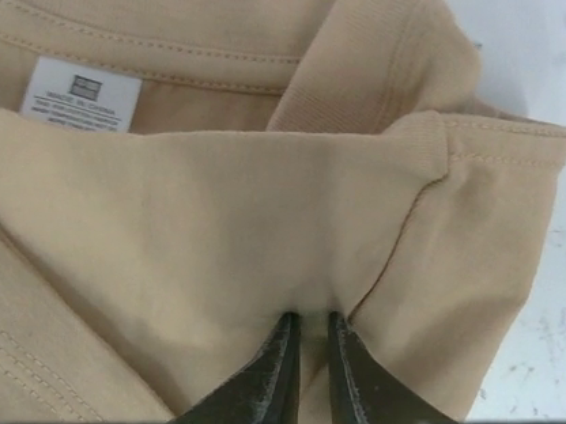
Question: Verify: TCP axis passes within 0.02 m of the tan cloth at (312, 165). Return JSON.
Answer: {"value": false}

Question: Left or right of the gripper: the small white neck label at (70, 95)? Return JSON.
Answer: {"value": "left"}

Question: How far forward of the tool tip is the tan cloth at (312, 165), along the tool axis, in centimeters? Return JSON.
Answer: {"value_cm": 2.4}

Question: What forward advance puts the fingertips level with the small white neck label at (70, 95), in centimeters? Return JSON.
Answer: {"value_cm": 4.1}

